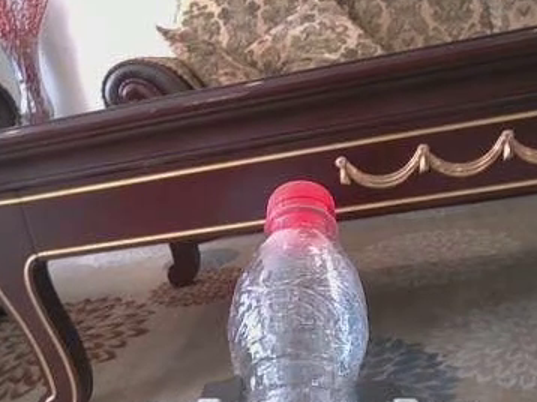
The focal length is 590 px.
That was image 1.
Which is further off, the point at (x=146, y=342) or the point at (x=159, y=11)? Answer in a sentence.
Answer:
The point at (x=159, y=11) is further.
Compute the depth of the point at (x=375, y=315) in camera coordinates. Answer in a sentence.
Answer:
The depth is 1.22 m.
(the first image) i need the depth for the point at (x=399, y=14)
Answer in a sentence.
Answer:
The point at (x=399, y=14) sits about 2.41 m away.
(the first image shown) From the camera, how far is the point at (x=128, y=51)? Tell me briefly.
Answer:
Maybe 2.94 m.
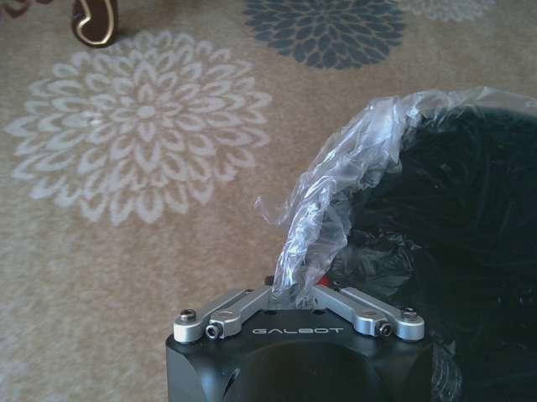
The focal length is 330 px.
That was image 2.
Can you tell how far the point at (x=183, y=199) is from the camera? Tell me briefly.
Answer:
Maybe 0.52 m.
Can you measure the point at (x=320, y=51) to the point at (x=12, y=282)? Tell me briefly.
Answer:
~0.68 m
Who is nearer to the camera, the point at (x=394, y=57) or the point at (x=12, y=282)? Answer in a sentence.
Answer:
The point at (x=12, y=282) is in front.
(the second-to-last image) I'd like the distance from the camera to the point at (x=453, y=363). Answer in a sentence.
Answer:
That's 0.96 m.
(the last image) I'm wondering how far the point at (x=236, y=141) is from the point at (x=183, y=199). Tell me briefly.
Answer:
Approximately 0.14 m.
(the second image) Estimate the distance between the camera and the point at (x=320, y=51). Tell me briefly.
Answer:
0.70 m, roughly.
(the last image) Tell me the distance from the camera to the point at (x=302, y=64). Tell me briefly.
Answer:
Depth: 0.68 m.
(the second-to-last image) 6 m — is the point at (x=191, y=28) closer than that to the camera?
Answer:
yes
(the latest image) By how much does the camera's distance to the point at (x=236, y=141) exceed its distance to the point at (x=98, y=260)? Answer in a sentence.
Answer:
My estimate is 0.11 m.
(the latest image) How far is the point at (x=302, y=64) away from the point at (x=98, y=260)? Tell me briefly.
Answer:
Estimated: 0.53 m.
